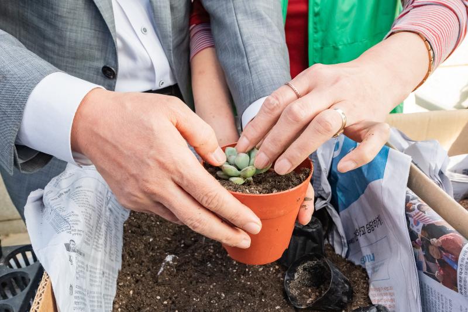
1. Of the white shirt cuff seen at [53, 115] and the black plastic nursery pot seen at [317, 284], which one is farther from the camera?
the black plastic nursery pot
2. Does a 50 mm opening suffice to grasp the black plastic nursery pot seen at [317, 284] across its width? (yes/no)
no
3. wondering how long the terracotta colored pot seen at [272, 221] is
105 mm
4. distance camera the newspaper seen at [371, 221]
501 mm
5. what is distance of the terracotta colored pot seen at [272, 221] to the camera
417 mm
